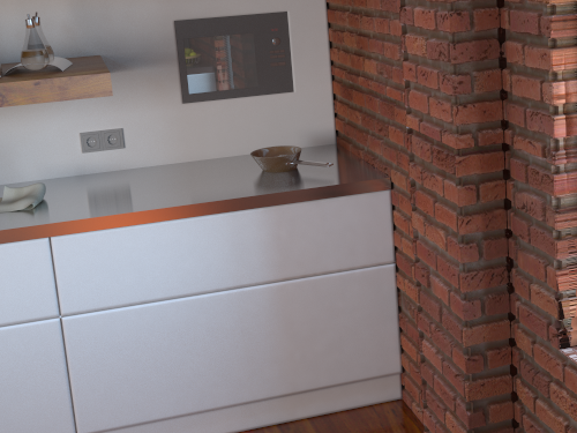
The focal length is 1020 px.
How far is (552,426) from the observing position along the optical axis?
8.40 ft

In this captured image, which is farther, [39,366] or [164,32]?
[164,32]

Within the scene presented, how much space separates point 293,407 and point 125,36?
5.11 feet

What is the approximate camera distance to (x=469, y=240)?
104 inches

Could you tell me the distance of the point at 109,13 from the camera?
3.96 m

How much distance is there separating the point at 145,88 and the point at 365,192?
1040mm

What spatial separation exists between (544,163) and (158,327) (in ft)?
5.36

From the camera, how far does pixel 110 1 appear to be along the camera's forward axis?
3.95 metres

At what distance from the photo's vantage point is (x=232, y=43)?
410 centimetres

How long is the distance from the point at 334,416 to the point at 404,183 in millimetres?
932

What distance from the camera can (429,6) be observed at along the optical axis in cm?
265

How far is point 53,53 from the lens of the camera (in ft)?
12.0

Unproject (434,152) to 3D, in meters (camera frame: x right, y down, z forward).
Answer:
(0.40, -0.17, 2.74)

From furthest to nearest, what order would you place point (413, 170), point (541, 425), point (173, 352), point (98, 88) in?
1. point (173, 352)
2. point (98, 88)
3. point (413, 170)
4. point (541, 425)

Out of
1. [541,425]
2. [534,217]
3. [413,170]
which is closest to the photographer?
[534,217]

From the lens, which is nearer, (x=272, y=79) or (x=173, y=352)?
(x=173, y=352)

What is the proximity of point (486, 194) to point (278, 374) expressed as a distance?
4.46ft

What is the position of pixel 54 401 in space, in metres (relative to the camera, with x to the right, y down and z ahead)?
(-0.78, 0.61, 3.54)

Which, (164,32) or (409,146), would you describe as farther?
(164,32)

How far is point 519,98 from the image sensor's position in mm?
2495

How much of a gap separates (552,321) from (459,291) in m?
0.31

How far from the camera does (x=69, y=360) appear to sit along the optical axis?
138 inches

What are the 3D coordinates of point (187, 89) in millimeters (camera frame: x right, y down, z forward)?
(-401, -510, 4101)
